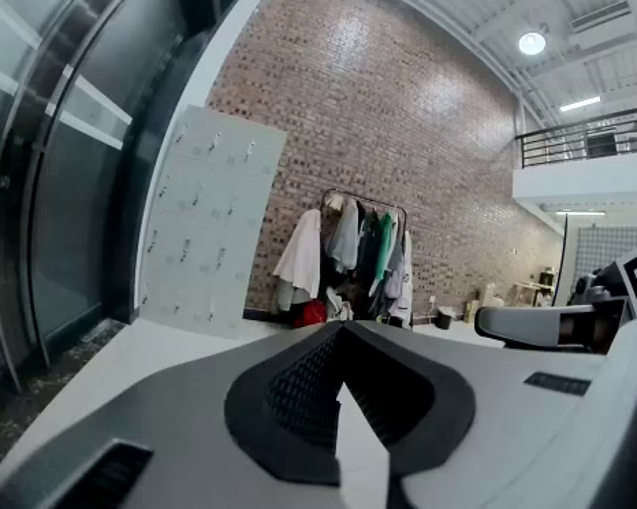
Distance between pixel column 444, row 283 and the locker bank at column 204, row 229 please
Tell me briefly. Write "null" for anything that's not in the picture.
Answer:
3.20 metres or so.
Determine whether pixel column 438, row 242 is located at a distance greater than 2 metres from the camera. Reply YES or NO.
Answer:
YES
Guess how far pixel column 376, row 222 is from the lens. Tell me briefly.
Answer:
2.09 metres, roughly.
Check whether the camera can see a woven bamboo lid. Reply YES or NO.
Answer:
NO
